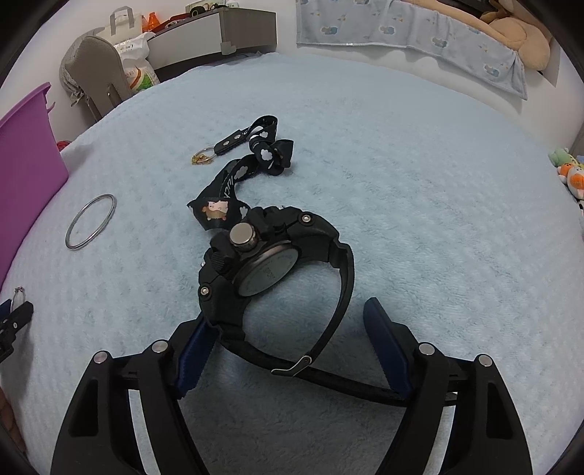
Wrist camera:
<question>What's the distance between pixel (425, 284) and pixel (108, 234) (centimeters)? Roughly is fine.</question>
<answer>23 centimeters</answer>
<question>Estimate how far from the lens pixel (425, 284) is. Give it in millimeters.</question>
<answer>112 millimeters</answer>
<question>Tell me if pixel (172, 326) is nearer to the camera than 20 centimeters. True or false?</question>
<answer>true</answer>
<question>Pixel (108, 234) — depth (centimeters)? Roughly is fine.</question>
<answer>14 centimeters</answer>
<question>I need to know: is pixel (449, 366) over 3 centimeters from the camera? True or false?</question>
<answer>true</answer>
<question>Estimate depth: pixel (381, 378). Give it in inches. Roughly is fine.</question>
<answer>3 inches</answer>
